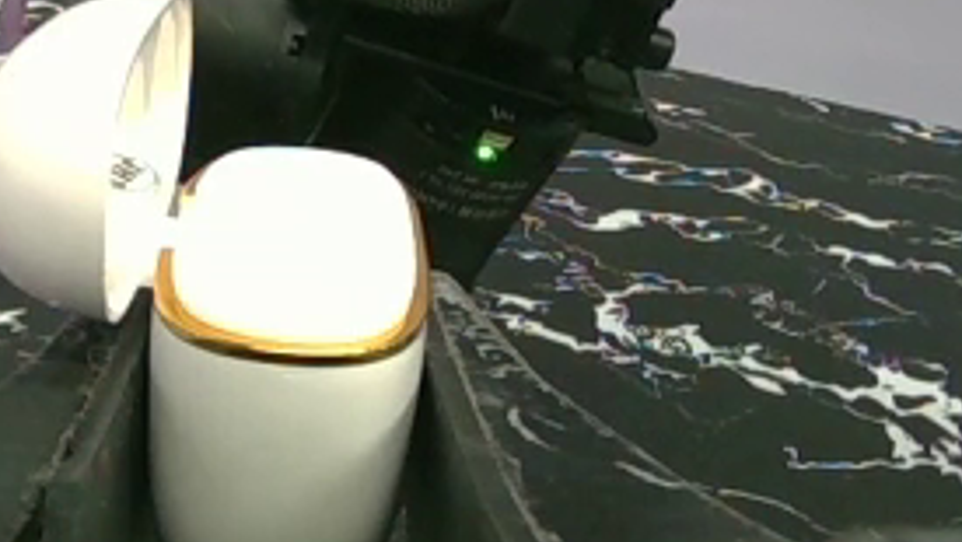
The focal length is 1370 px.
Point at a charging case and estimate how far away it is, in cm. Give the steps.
Location: (281, 260)
Endpoints: (71, 11), (383, 537)
Apparent size = sqrt((383 - 71)**2 + (537 - 11)**2) = 612 px
Real size ~ 5.4 cm
Distance = focal length * real size / apparent size = 1370 * 5.4 / 612 = 12.1 cm
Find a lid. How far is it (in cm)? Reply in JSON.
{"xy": [78, 117], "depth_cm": 11.3}
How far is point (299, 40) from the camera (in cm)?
29.5
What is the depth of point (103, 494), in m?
0.105
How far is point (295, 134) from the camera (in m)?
0.299
